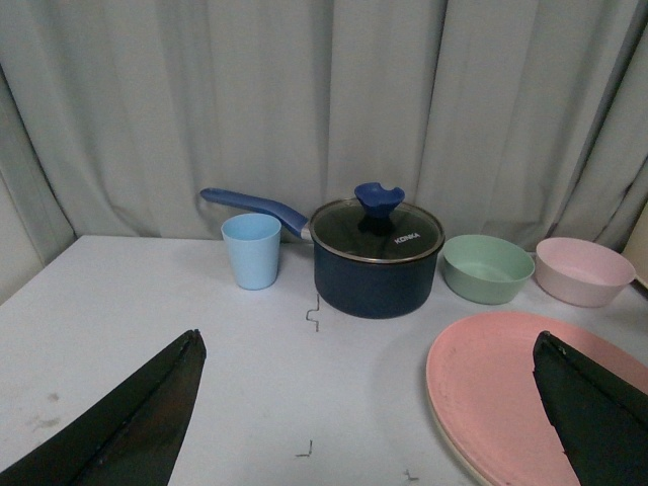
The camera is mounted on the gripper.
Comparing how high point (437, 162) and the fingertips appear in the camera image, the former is higher.
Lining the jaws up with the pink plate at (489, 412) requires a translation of 15 centimeters right and 25 centimeters down.
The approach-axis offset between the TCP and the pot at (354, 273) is 31 centimeters.
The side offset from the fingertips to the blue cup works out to 9 centimeters left.
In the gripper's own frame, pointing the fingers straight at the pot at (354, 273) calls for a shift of 3 centimeters right and 19 centimeters down.
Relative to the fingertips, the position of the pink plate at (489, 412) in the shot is lower.
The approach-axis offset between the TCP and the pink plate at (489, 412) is 17 centimeters.
